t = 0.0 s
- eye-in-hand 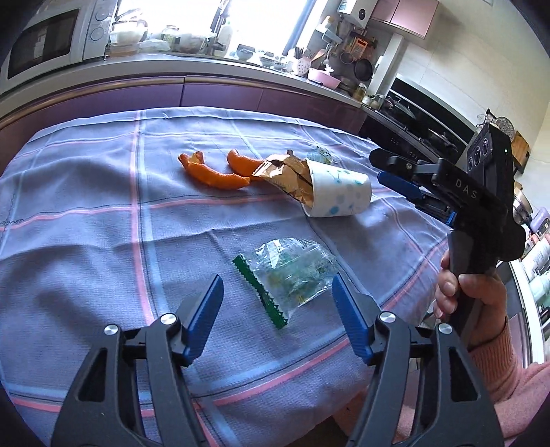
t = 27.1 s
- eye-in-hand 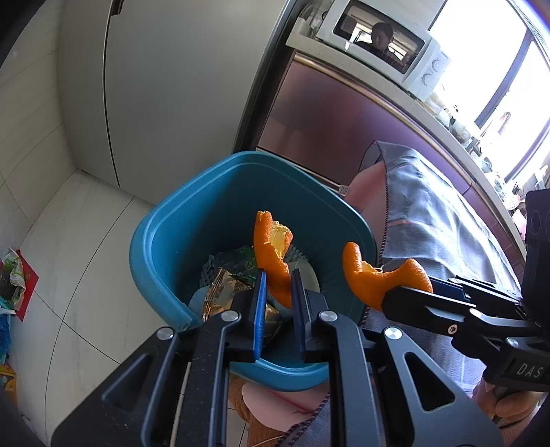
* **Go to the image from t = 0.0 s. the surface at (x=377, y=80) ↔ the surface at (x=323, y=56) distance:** 61.6cm
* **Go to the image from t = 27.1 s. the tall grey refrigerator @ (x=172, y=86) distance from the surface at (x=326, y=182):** 53.8cm
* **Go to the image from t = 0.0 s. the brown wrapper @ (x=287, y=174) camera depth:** 22.3cm
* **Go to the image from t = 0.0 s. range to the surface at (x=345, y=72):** 154.8cm
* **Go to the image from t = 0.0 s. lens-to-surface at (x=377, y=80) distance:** 150.1cm
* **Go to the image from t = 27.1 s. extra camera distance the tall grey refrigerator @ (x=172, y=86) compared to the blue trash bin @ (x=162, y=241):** 24.3cm
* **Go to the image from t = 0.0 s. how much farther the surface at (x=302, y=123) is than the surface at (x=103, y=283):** 35.2cm
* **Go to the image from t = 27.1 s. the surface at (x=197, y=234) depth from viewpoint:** 23.0cm
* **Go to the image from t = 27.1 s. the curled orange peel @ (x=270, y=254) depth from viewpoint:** 12.3cm
